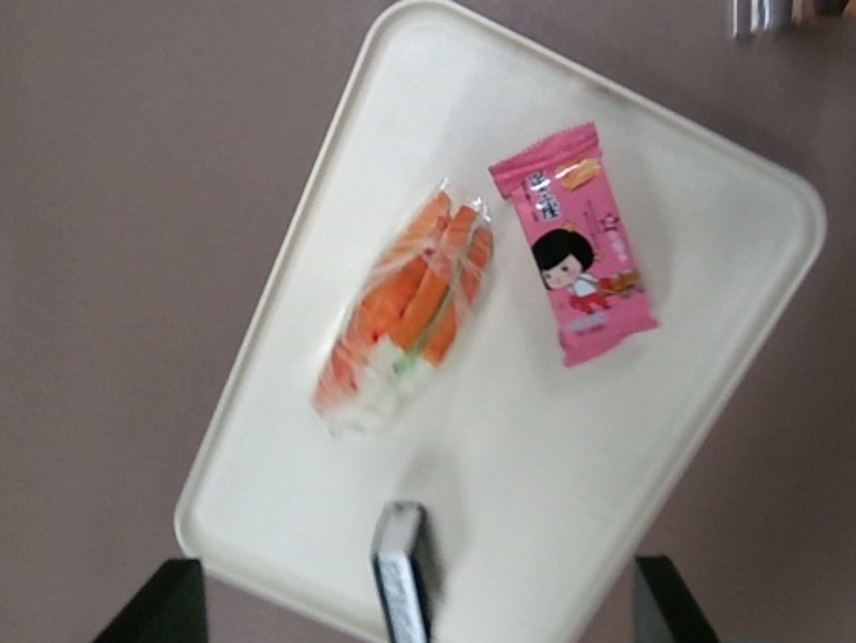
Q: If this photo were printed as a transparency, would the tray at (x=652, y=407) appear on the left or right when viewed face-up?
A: Right.
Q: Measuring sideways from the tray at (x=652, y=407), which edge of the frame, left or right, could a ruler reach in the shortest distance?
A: Right.
